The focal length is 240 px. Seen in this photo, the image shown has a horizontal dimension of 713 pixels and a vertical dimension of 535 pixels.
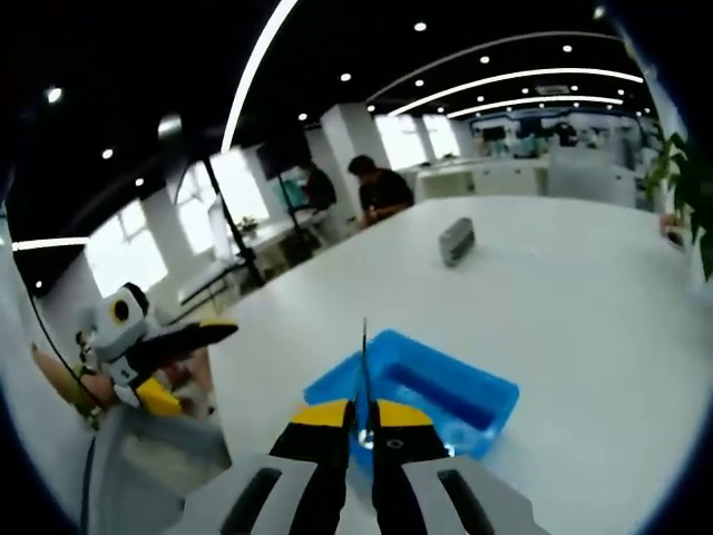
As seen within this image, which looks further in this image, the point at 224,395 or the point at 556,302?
the point at 224,395

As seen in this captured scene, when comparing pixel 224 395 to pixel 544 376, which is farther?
pixel 224 395

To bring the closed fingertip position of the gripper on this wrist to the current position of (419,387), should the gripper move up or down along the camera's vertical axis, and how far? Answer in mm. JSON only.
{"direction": "down", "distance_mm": 50}

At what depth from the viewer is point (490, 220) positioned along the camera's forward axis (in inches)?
24.63

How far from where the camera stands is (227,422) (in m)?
0.260

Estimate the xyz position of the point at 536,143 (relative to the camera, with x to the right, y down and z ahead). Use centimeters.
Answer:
(351.3, -282.4, 305.9)

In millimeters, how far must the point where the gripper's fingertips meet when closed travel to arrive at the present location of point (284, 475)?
85

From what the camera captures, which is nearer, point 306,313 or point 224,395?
point 224,395

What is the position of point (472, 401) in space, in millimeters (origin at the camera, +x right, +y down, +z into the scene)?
(106, 110, 185)

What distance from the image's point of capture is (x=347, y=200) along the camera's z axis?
14.313ft

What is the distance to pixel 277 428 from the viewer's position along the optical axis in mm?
240

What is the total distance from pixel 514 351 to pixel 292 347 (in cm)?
34.3

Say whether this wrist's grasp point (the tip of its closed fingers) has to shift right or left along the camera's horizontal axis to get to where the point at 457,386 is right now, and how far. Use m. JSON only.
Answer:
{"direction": "right", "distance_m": 0.089}

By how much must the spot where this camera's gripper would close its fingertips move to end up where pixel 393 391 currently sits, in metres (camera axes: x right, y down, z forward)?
(0.034, 0.058, 0.118)

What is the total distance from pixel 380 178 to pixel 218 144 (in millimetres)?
3210

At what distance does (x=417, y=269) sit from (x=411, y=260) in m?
0.057

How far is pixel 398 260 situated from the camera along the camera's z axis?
0.576 m

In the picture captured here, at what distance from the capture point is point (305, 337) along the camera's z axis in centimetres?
40.8

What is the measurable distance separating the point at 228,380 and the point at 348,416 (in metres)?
0.372

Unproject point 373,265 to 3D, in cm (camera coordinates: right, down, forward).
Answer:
(3.5, -4.9, 59.9)

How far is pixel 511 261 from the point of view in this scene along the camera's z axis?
39.4 cm

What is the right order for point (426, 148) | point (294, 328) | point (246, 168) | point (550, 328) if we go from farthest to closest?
point (426, 148), point (246, 168), point (294, 328), point (550, 328)

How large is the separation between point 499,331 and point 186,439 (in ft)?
1.421

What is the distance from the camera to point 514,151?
11.851 feet

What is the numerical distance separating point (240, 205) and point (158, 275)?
184.8 cm

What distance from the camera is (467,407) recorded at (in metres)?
0.189

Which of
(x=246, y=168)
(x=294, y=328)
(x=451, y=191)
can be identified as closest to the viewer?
(x=294, y=328)
